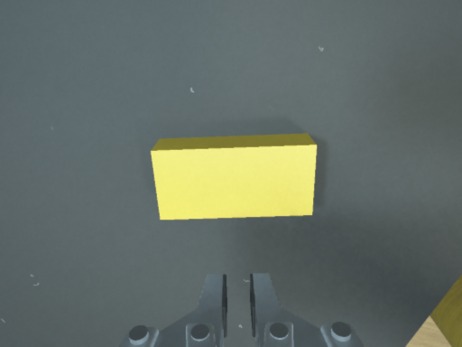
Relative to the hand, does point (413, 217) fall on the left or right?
Right

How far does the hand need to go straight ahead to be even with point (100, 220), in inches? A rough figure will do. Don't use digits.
Three inches

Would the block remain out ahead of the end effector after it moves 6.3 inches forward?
No

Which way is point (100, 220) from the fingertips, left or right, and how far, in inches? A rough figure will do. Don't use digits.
Left: three inches

